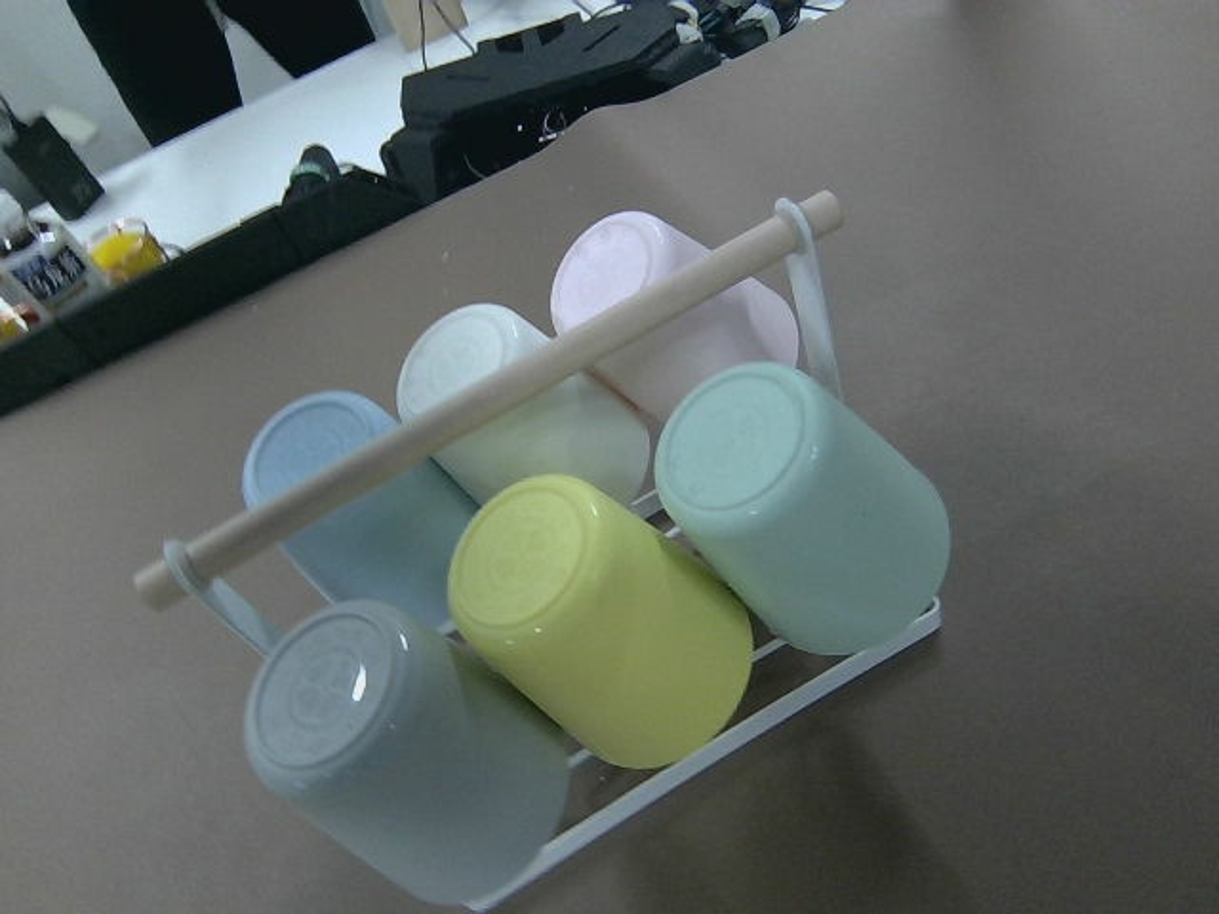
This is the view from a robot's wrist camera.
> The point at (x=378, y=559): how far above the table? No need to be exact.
122 millimetres
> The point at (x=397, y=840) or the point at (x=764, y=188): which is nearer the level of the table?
The point at (x=764, y=188)
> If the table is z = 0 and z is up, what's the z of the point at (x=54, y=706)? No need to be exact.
0 millimetres
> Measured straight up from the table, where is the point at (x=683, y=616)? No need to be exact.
125 millimetres
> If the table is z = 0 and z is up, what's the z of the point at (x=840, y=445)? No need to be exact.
157 millimetres
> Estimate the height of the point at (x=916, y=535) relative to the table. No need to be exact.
109 millimetres
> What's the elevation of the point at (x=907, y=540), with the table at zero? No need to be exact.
112 millimetres
